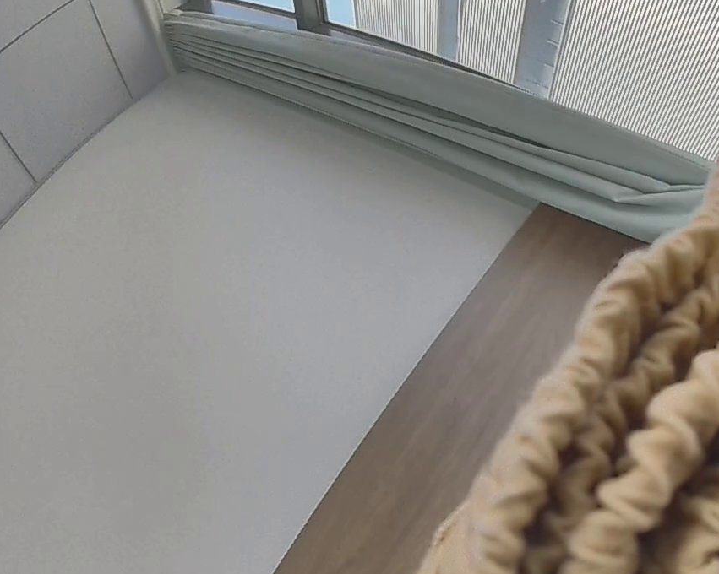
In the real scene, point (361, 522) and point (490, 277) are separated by 28 in, point to point.
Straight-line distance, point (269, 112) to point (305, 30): 14 in.
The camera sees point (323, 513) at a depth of 37 in.
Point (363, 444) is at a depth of 40 in.
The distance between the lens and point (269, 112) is 74 in.
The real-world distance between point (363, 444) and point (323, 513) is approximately 7 in.
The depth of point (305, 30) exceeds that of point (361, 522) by 32 in.
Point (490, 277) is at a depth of 46 in.
